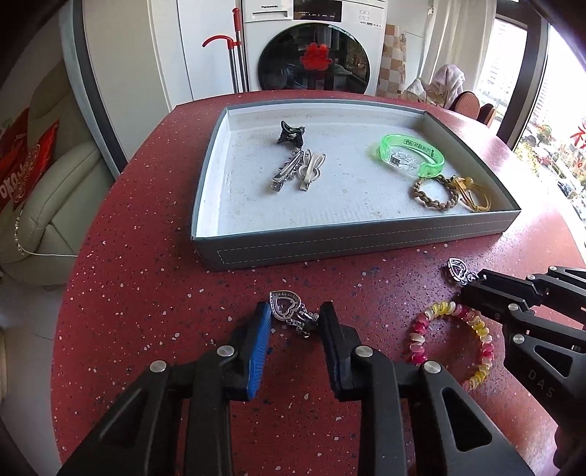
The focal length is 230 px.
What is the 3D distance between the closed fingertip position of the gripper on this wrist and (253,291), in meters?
0.029

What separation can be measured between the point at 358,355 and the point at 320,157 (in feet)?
0.614

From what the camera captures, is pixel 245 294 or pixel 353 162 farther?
pixel 353 162

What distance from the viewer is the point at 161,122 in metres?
0.306

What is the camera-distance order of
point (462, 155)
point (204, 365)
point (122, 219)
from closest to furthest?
point (204, 365)
point (122, 219)
point (462, 155)

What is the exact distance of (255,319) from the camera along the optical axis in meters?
0.103

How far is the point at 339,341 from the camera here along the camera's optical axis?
0.278 ft

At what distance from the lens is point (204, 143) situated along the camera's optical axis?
0.247 m

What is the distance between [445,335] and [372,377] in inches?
3.65

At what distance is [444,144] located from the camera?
0.773 feet

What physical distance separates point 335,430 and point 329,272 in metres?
0.098

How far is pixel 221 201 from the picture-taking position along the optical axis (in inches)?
7.10

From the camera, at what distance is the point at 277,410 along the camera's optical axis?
0.323 ft

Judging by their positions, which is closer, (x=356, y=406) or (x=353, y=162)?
(x=356, y=406)

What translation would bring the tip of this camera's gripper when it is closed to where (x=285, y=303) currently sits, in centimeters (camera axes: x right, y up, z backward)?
(-0.6, 0.3, -0.2)

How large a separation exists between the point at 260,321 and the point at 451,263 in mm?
145

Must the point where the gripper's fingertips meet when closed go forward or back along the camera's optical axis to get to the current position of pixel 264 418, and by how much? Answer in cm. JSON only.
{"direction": "back", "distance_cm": 3.5}

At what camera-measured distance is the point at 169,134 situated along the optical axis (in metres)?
0.279

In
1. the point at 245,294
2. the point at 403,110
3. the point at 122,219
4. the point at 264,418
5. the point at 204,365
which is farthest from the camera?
the point at 403,110

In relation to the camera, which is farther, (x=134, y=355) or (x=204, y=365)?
(x=134, y=355)

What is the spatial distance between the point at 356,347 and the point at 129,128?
93.6cm

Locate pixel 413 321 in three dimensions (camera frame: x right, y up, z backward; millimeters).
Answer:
(75, -45, -125)

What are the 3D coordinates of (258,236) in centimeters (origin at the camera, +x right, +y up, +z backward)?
(-2.0, 0.7, -11.8)

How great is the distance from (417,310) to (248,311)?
0.108 metres

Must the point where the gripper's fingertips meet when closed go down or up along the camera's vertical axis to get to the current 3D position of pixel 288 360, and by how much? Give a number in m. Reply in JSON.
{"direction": "down", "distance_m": 0.026}

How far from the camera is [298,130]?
0.215 meters

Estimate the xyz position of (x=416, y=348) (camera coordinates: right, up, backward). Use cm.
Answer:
(7.2, -5.9, -11.3)
